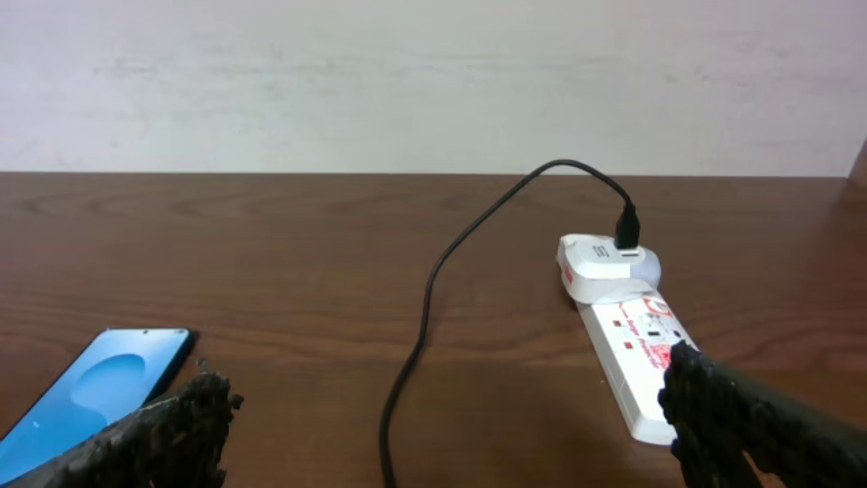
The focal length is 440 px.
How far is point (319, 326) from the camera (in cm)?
35.6
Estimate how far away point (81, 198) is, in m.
0.553
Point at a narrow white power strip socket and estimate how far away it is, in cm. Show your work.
Pixel: (610, 275)
Opposite edges: (594, 350), (672, 315)
Span in pixels = sqrt((672 - 594)**2 + (350 - 315)**2) = 85 px
True span ~ 6.6 cm
Distance from the camera = focal length * true span / span in pixels = 440 * 6.6 / 85 = 34.2 cm
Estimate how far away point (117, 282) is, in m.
0.404
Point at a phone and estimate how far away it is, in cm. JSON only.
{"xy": [125, 368], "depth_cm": 30.7}
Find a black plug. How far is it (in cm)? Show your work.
Pixel: (627, 229)
Opposite edges: (627, 204), (627, 248)
Span in pixels = 248 - 204 = 44 px
True span ~ 3.5 cm
Distance from the camera = focal length * true span / span in pixels = 440 * 3.5 / 44 = 35.0 cm
